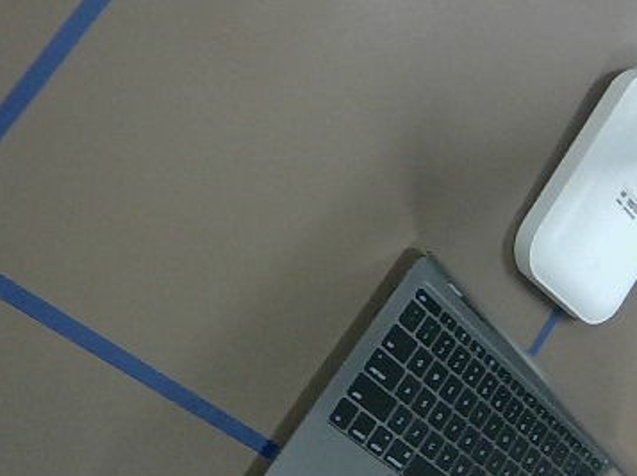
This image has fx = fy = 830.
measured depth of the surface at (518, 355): 0.570 metres.
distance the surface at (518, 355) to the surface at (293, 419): 0.174 metres.
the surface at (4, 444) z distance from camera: 0.393 metres.
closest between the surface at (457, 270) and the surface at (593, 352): The surface at (457, 270).
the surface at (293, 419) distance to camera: 0.484 metres.
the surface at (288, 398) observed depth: 0.479 metres.
